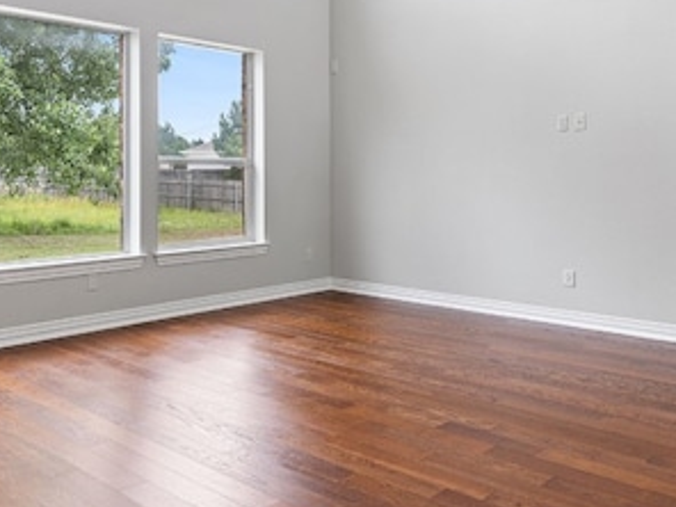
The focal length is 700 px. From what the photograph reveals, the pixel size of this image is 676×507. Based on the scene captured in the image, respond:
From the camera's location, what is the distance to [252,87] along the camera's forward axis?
567 centimetres

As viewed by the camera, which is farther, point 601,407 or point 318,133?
point 318,133

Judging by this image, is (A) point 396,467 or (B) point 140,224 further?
(B) point 140,224

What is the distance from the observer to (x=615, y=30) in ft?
15.3

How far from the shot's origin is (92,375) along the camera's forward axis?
358 cm

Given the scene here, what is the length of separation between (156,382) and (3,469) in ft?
3.62

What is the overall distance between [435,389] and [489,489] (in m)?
1.08

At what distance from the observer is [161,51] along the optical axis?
16.1ft

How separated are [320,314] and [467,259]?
3.90 ft

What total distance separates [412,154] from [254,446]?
3.45 metres

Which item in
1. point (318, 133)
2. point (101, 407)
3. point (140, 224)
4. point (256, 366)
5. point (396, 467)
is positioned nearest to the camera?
point (396, 467)

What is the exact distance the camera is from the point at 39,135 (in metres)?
4.31

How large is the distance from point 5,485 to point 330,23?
485 cm

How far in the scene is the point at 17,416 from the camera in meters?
2.96

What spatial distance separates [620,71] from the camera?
15.4 ft

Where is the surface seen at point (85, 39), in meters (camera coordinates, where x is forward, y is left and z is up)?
(4.50, 1.73, 1.46)

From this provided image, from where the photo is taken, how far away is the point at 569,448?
9.43 ft

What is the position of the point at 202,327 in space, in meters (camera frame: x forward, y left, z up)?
(4.76, 0.94, -0.49)

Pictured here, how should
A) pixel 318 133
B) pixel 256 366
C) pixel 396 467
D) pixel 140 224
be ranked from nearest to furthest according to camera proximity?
1. pixel 396 467
2. pixel 256 366
3. pixel 140 224
4. pixel 318 133

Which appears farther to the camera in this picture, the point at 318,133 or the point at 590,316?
the point at 318,133

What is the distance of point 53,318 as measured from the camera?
4.37 m

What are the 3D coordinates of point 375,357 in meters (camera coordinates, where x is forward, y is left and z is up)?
(4.12, -0.19, -0.58)

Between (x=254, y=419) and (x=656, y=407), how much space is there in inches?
70.5
